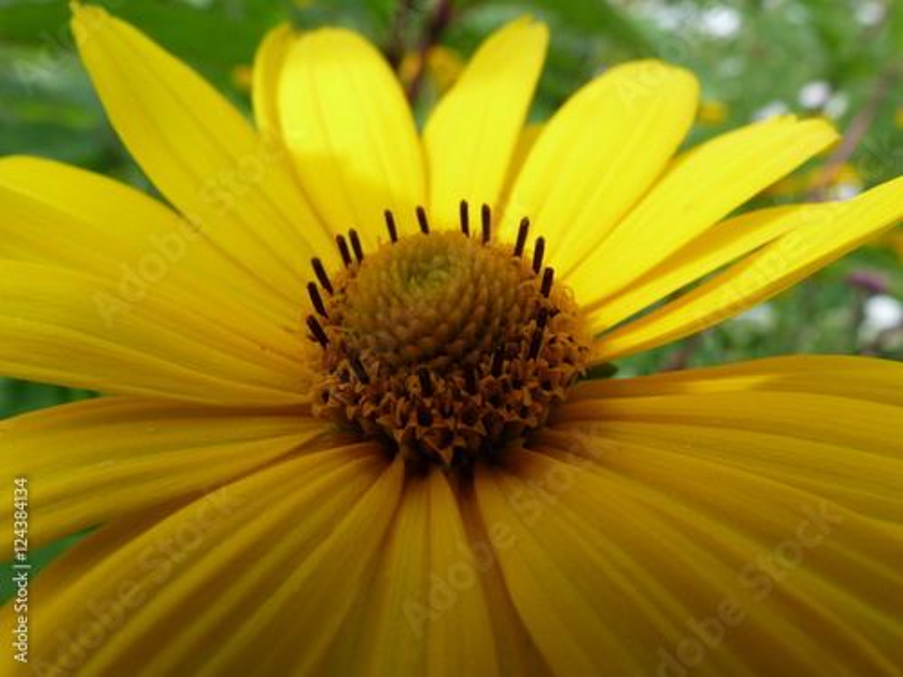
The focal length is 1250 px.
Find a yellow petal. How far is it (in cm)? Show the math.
Position in the image: (696, 199)
Edge pixels: (573, 287), (813, 120)
Span in pixels = √((813 − 573)² + (287 − 120)²) = 292 px
Real span ≈ 1.9 cm
Distance from the camera = focal length × real span ÷ span in pixels = 1250 × 1.9 ÷ 292 = 8.1 cm
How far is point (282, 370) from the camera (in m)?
0.08
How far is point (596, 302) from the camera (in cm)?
8.2
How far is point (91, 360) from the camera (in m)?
0.07
